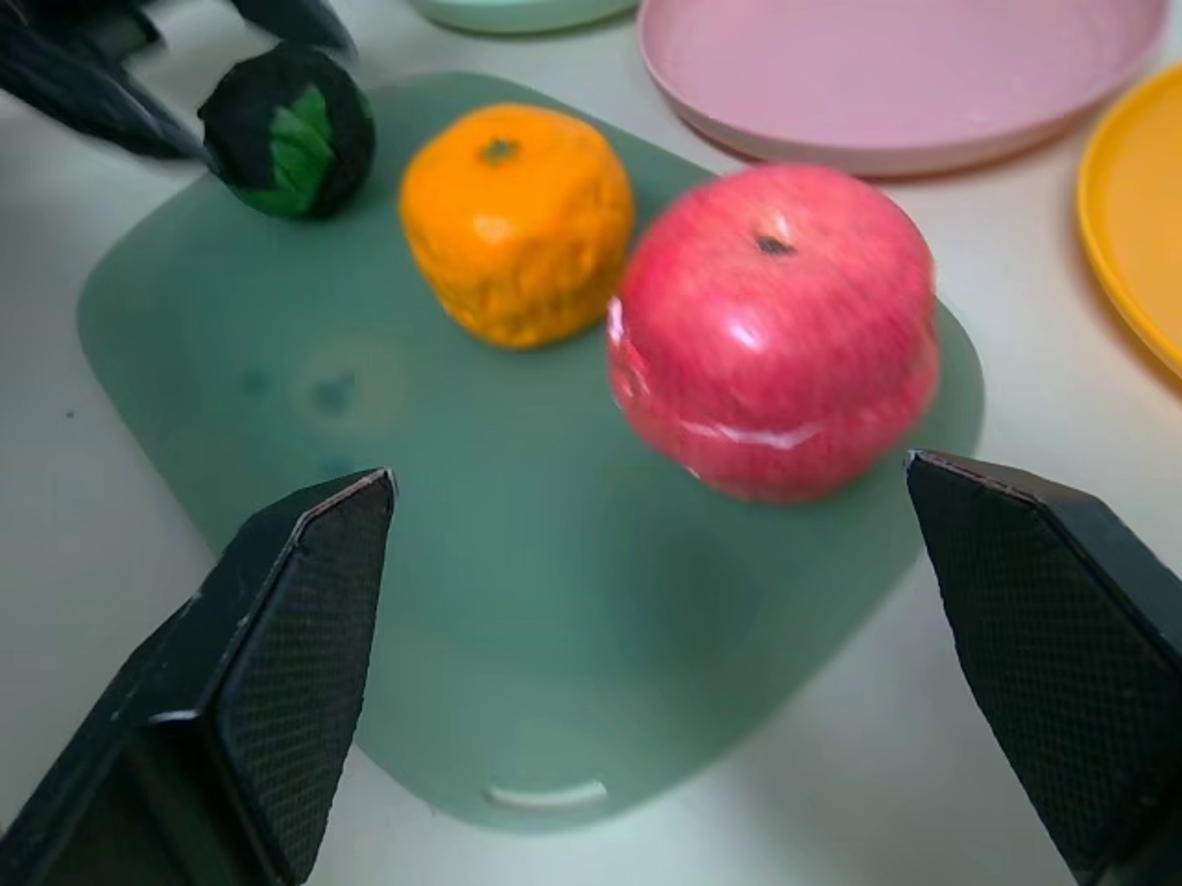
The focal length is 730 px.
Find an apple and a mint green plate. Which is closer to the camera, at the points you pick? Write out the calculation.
Apple: pixel (772, 349), depth ~ 14.5 cm
Mint green plate: pixel (597, 619), depth ~ 18.0 cm
Depths: 14.5 < 18.0
Closer to the camera: apple
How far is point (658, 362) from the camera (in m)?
0.15
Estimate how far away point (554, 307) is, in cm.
21.0
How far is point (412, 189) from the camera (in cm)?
20.7
